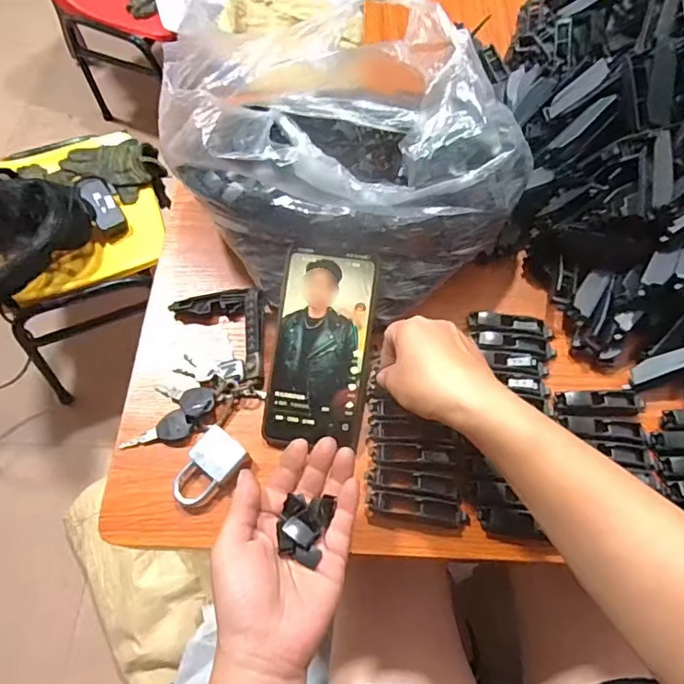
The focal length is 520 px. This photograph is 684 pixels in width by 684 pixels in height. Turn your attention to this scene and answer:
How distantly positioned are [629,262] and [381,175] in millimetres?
226

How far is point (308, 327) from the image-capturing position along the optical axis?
43.2 centimetres

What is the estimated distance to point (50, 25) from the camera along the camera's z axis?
183.7 cm

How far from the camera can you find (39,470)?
3.324 feet

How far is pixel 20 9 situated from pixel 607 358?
7.680 ft

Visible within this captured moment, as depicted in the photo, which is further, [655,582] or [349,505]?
[349,505]

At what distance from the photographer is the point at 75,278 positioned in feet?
2.926

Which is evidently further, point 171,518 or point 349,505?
point 171,518

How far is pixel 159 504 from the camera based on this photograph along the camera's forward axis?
41.4cm

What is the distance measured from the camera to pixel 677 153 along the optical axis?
0.419m

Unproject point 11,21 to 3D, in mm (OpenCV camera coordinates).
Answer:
(-1169, -1133, 1845)

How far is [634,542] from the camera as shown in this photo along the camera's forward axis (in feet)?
0.879

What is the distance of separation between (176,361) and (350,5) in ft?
1.223

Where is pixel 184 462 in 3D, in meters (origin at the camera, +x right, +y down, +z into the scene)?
(-0.129, 0.099, 0.426)

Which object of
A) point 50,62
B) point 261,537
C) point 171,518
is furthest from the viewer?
point 50,62

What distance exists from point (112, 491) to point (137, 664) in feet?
1.928

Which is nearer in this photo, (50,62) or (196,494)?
(196,494)

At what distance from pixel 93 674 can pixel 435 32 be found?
3.430 ft

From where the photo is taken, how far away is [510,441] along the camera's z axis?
0.304 metres

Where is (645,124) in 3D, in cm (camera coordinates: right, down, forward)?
(26.2, -18.8, 45.1)

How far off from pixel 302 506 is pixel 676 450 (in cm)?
29.4

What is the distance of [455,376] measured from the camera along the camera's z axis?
33.4cm

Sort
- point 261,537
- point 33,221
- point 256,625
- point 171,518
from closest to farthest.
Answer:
point 256,625, point 261,537, point 171,518, point 33,221
